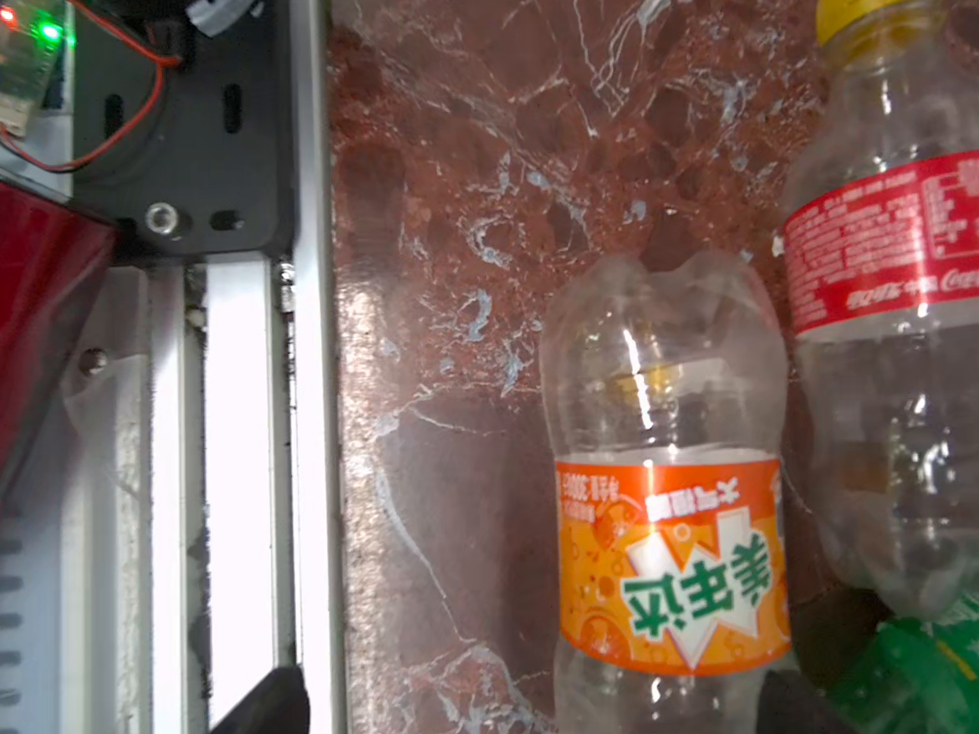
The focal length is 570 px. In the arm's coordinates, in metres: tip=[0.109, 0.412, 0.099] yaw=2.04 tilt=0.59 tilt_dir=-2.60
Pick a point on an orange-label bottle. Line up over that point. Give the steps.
Orange-label bottle: pixel (667, 561)
Where the gripper would land: (530, 575)
Error right in the image ~ 0.031 m
Error up in the image ~ 0.015 m
Image right, in the arm's axes = (cos(yaw), sin(yaw)) = (cos(2.04), sin(2.04)) = (-0.452, 0.892)
Image up, in the arm's axes = (-sin(yaw), cos(yaw)) = (-0.892, -0.452)
Move = error right * image right + error up * image up = 0.031 * (-0.452, 0.892) + 0.015 * (-0.892, -0.452) = (-0.027, 0.021) m
New position = tip + move = (0.109, 0.412) + (-0.027, 0.021) = (0.082, 0.433) m
Length of the move = sqrt((-0.027)**2 + 0.021**2) = 0.034 m
Lined up before moving (within 0.02 m)? 0.034 >= 0.02, so no
